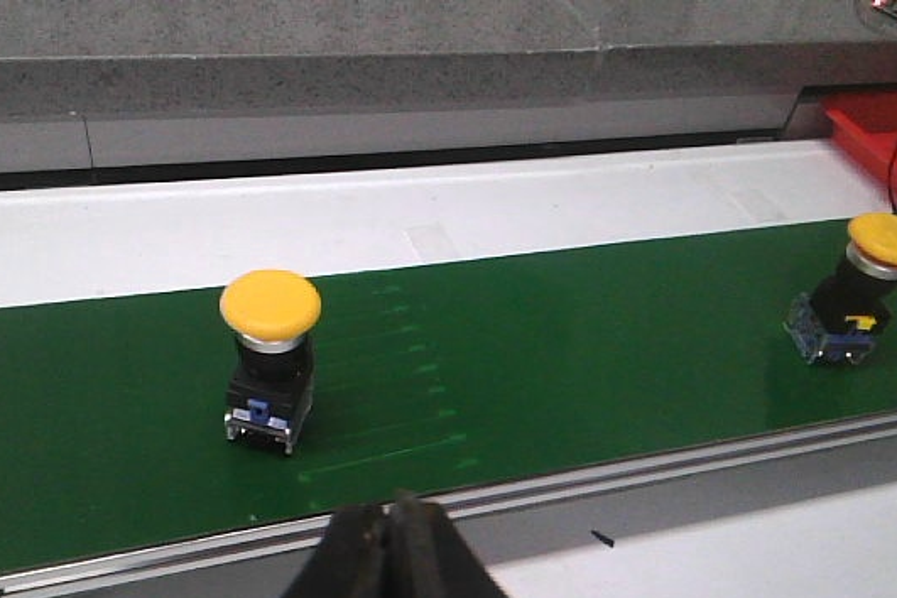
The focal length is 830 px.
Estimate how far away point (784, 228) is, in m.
0.515
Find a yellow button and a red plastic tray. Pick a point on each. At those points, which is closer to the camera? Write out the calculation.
Yellow button: pixel (271, 304), depth ≈ 31.6 cm
Red plastic tray: pixel (864, 117), depth ≈ 74.6 cm
Depths: 31.6 < 74.6
Answer: yellow button
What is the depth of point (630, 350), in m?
0.426
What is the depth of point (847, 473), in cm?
47.2
